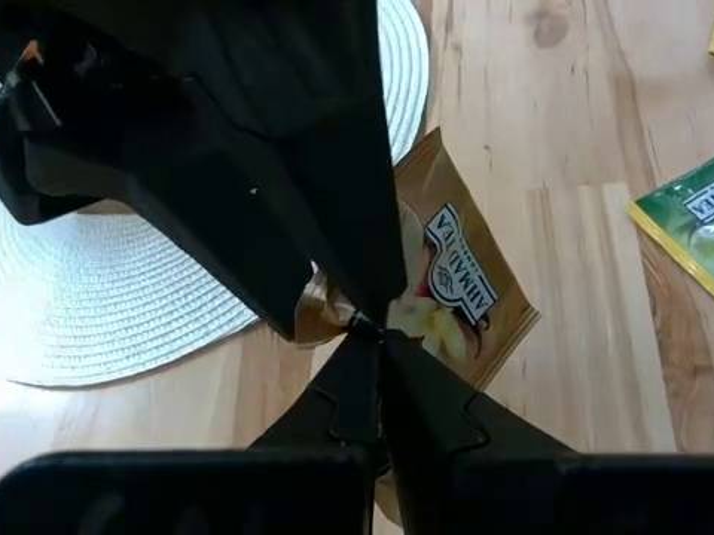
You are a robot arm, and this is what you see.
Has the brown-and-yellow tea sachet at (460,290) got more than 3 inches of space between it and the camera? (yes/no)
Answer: Yes
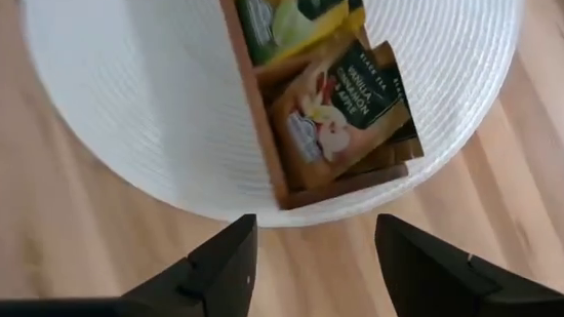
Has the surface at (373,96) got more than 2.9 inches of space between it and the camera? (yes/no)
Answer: Yes
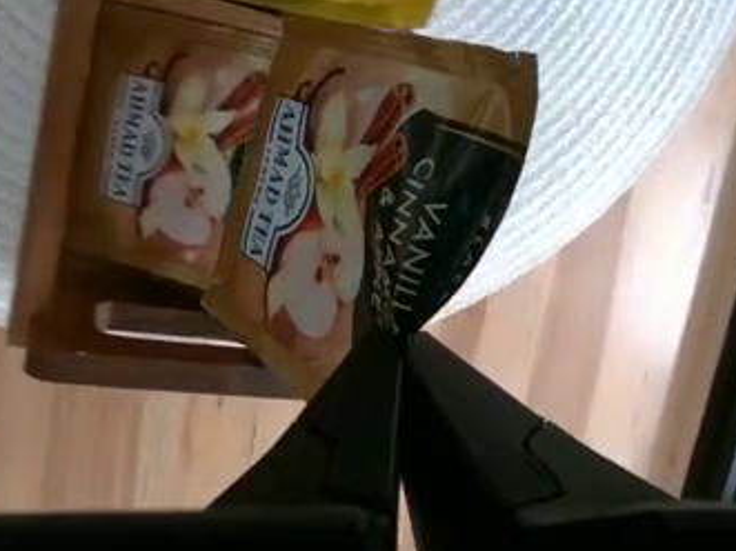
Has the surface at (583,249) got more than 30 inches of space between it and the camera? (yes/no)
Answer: No
